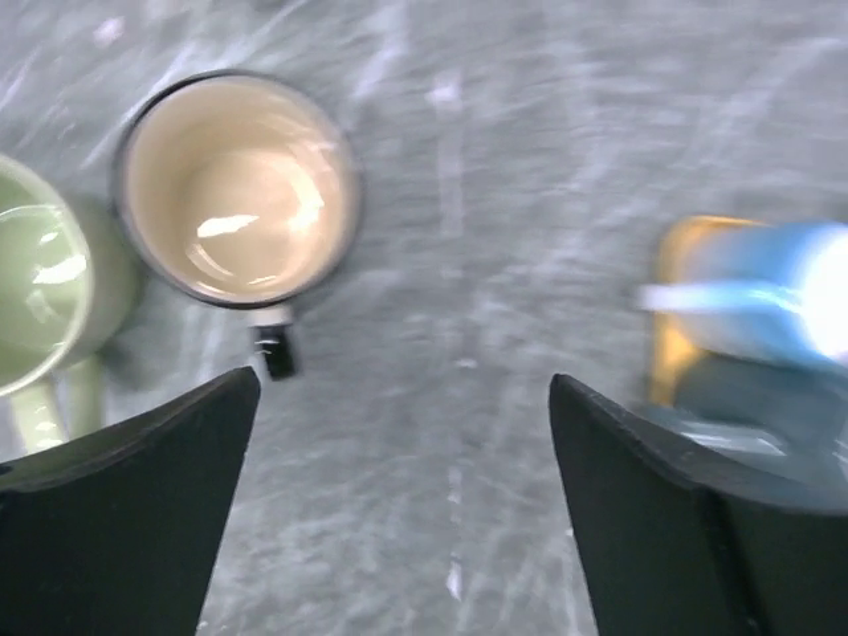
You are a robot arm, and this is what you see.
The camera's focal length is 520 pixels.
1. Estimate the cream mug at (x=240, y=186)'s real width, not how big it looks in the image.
About 8.9 cm
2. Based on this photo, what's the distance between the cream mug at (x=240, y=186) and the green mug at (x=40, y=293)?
About 11.1 cm
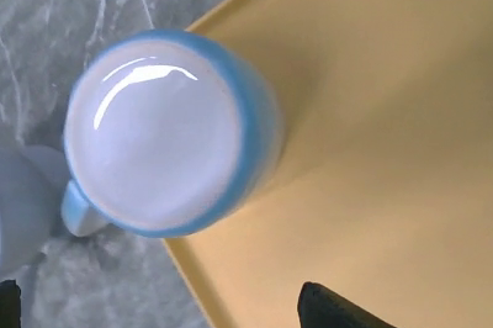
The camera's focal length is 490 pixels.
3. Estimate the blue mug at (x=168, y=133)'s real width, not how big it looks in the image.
About 8.1 cm
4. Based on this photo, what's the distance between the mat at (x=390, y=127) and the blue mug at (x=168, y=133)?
About 12.3 cm
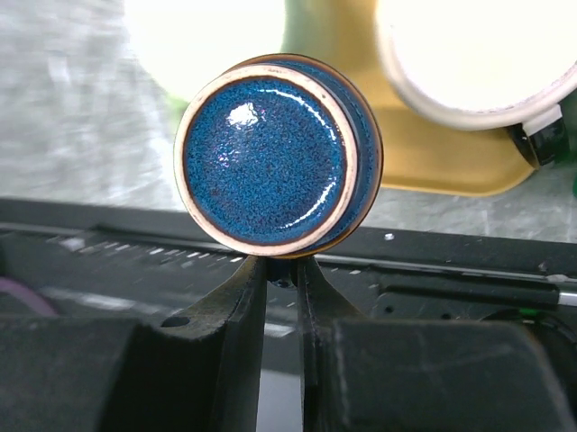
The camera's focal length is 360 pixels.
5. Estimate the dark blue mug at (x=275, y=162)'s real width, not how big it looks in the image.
About 5.9 cm
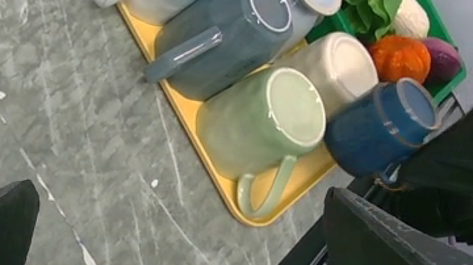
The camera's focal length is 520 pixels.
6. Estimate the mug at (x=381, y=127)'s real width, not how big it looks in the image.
About 6.2 cm
